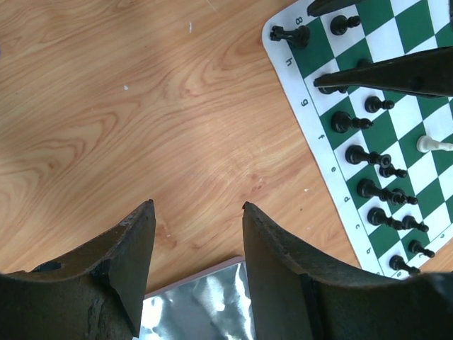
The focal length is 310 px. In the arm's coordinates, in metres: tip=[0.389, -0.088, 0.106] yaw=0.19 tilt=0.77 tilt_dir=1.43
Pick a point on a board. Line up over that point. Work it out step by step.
Board: pixel (403, 28)
Where the gripper would land: (162, 174)
Offset right in the picture ≈ 0.226 m
Offset up in the picture ≈ 0.129 m
Picture right, in the arm's axes = (cos(yaw), sin(yaw)) = (cos(0.19), sin(0.19)) = (0.982, 0.189)
Picture up, in the arm's axes = (-sin(yaw), cos(yaw)) = (-0.189, 0.982)
Move = offset right × picture right + offset up × picture up = 0.226 × (0.982, 0.189) + 0.129 × (-0.189, 0.982) = (0.198, 0.169) m
New position = tip + move = (0.389, -0.088) + (0.198, 0.169) = (0.587, 0.081) m
Distance to move = √(0.198² + 0.169²) = 0.260 m
Already lined up (within 0.02 m)? 0.260 ≥ 0.02, so no
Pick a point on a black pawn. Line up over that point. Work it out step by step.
Black pawn: pixel (342, 23)
Where the gripper would land: (162, 174)
Offset right in the picture ≈ 0.148 m
Offset up in the picture ≈ 0.122 m
Picture right, in the arm's axes = (cos(yaw), sin(yaw)) = (cos(0.19), sin(0.19)) = (0.982, 0.189)
Picture up, in the arm's axes = (-sin(yaw), cos(yaw)) = (-0.189, 0.982)
Move = offset right × picture right + offset up × picture up = 0.148 × (0.982, 0.189) + 0.122 × (-0.189, 0.982) = (0.122, 0.148) m
New position = tip + move = (0.389, -0.088) + (0.122, 0.148) = (0.511, 0.060) m
Distance to move = √(0.122² + 0.148²) = 0.192 m
Already lined up (within 0.02 m)? 0.192 ≥ 0.02, so no
